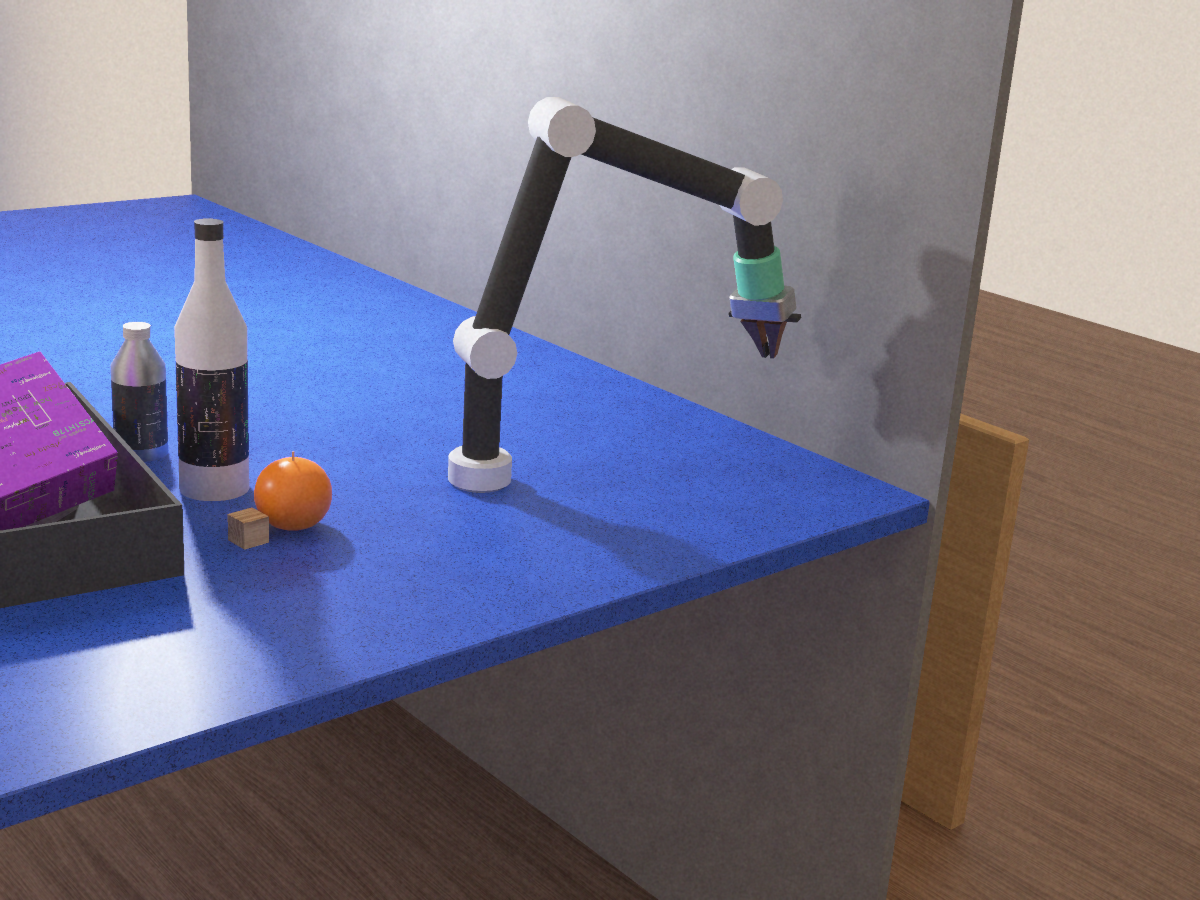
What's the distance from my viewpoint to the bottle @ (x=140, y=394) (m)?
Maybe 1.80 m.
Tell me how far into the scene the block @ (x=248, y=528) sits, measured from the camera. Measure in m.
Roughly 1.62 m from the viewpoint.
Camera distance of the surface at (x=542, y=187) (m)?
It's roughly 1.72 m from the lens.
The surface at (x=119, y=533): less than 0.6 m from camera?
No
